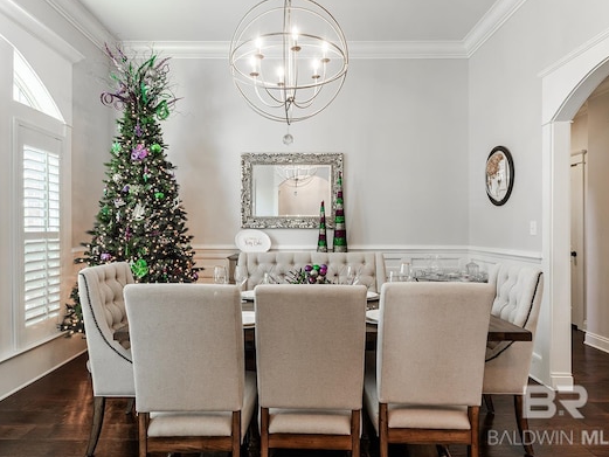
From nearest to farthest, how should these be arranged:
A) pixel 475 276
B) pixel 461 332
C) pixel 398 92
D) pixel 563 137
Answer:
pixel 461 332, pixel 563 137, pixel 475 276, pixel 398 92

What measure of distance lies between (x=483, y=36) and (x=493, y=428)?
11.9 ft

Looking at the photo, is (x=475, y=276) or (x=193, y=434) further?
(x=475, y=276)

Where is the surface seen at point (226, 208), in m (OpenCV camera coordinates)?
(-0.87, -0.22, 4.87)

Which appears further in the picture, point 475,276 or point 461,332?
point 475,276

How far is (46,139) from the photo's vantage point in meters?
3.64

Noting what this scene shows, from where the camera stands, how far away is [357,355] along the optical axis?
180 centimetres

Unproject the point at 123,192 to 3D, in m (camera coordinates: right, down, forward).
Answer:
(-1.55, -0.31, 3.77)

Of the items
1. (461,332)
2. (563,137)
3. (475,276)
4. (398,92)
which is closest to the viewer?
(461,332)

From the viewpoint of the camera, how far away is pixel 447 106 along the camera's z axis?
4.89 meters

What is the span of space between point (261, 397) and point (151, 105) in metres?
3.02

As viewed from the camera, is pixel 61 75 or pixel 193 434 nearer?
pixel 193 434

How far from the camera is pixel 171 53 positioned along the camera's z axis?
483 cm

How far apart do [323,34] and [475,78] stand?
1685 millimetres

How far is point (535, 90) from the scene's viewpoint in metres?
3.58

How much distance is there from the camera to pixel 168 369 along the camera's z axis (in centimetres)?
181

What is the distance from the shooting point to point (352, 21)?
14.1 ft

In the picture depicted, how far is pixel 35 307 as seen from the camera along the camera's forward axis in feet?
11.4

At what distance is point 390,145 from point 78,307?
3452 mm

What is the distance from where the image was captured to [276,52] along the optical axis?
4850 millimetres

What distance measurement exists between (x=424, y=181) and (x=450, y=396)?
11.0 ft

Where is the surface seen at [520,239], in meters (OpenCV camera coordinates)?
(1.84, 0.09, 3.79)

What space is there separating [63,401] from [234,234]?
7.61 ft
